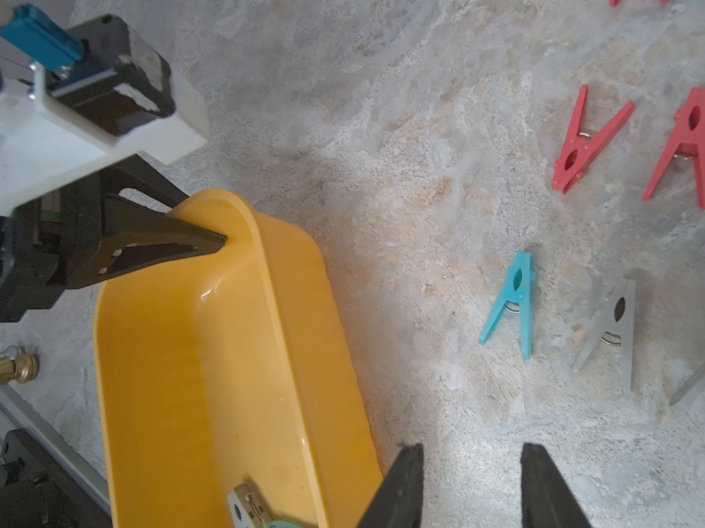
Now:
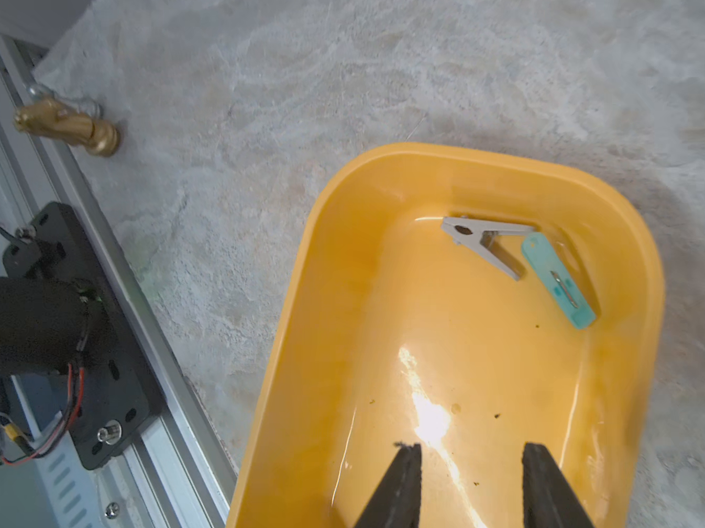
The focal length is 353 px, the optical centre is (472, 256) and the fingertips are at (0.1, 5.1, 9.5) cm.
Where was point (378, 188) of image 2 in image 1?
[146, 294]
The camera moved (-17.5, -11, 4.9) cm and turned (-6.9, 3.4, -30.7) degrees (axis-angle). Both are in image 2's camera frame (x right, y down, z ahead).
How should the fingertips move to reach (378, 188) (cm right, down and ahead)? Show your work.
Same point in image 1: (146, 294)
Lens distortion: small
With the camera's turn undone = (146, 294) rotated by (6.9, -3.4, 30.7) degrees = (137, 62)
Disparity in x = 137 − 378 = -241 px
Pixels from centre = 137 − 472 = -335 px
Depth = (focal length × move right − pixels from centre × move ahead) ÷ disparity = (353 × (-17.5) − (-335) × 4.9) ÷ (-241) = (-6177.5 − (-1641.5)) ÷ (-241) = -4536 ÷ (-241) = 18.8 cm
Right of the camera ≈ -5.0 cm
Down from the camera ≈ -3.4 cm
From the fingertips = (right, down, depth) − fingertips = (-5.0, -3.4, 18.8) − (0.1, 5.1, 9.5) = (-5.1, -8.5, 9.3) cm
Between the fingers? no
